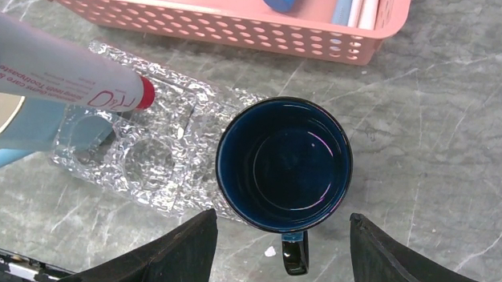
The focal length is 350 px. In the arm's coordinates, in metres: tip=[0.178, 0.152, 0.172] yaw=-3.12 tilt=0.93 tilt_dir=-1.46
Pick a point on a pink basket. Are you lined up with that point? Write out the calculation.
Pink basket: at (206, 13)
Going straight down, the gripper lands at: (309, 206)
Offset right in the image ≈ -0.067 m
Offset up in the image ≈ 0.137 m
Image right, in the arm's axes = (cos(yaw), sin(yaw)) = (cos(-3.12), sin(-3.12)) = (-1.000, -0.022)
Image up, in the arm's axes = (-sin(yaw), cos(yaw)) = (0.022, -1.000)
Move = offset right × image right + offset up × image up = -0.067 × (-1.000, -0.022) + 0.137 × (0.022, -1.000) = (0.070, -0.136) m
Goal = tip + move = (0.178, 0.152) + (0.070, -0.136) = (0.248, 0.016) m
Distance to move = √(0.070² + (-0.136)²) = 0.153 m
Lined up (within 0.02 m)? 0.153 ≥ 0.02, so no
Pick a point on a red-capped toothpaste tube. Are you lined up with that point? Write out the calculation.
Red-capped toothpaste tube: at (46, 69)
Going straight down, the gripper lands at: (309, 206)
Offset right in the image ≈ -0.115 m
Offset up in the image ≈ 0.072 m
Image right, in the arm's axes = (cos(yaw), sin(yaw)) = (cos(-3.12), sin(-3.12)) = (-1.000, -0.022)
Image up, in the arm's axes = (-sin(yaw), cos(yaw)) = (0.022, -1.000)
Move = offset right × image right + offset up × image up = -0.115 × (-1.000, -0.022) + 0.072 × (0.022, -1.000) = (0.117, -0.069) m
Goal = tip + move = (0.178, 0.152) + (0.117, -0.069) = (0.295, 0.083) m
Distance to move = √(0.117² + (-0.069)²) = 0.136 m
Lined up (within 0.02 m)? 0.136 ≥ 0.02, so no
